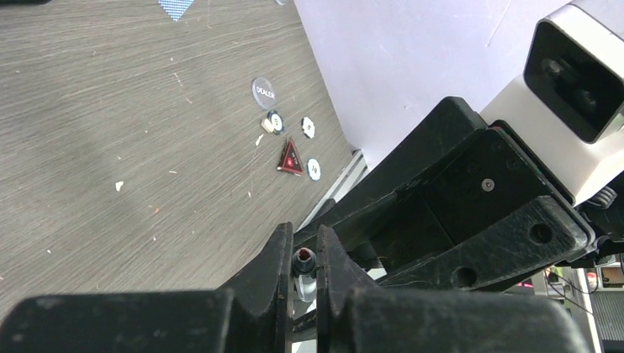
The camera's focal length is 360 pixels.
1. So how far away from us is the point at (145, 334) in this picture, in mm? Just the number.
31
2. Tell me the distance between the camera and the point at (378, 131). In mm, please. Just the number.
794
3. Now determine: the point at (354, 48) or the point at (496, 259), which is farther from the camera?
point at (354, 48)
4. Please report the distance between the lens and the point at (420, 4). In mm, please. Just the number.
659
5. What's the distance from my viewpoint to the point at (66, 18), in mm? Just the number.
332
6. What is the direct line distance between the point at (378, 131) and the point at (354, 48), in mm? Just the number.
180
7. I want to know how far the point at (76, 283) is from the camera. In mm, please. Just the number.
295
